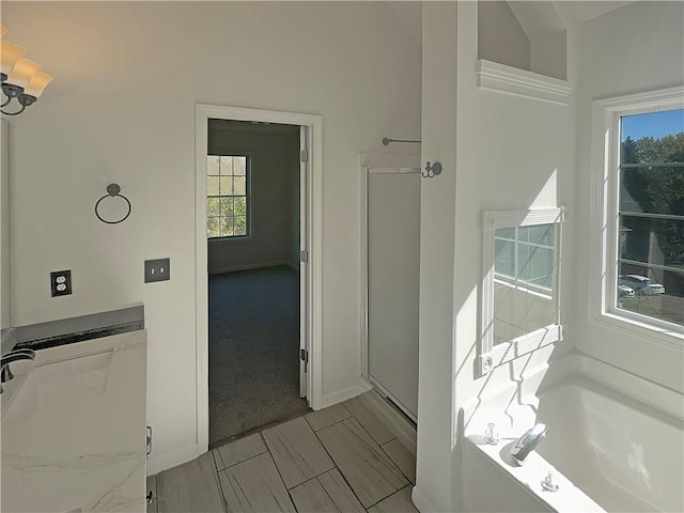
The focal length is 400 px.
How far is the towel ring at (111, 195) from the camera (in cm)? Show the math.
Edge pixels: (120, 186), (97, 218)
Real span ≈ 19.8 cm
Apparent span = √((120 - 97)² + (218 - 186)²) = 39 px
Depth = focal length · real span / apparent span = 400 · 19.8 / 39 = 203.1 cm
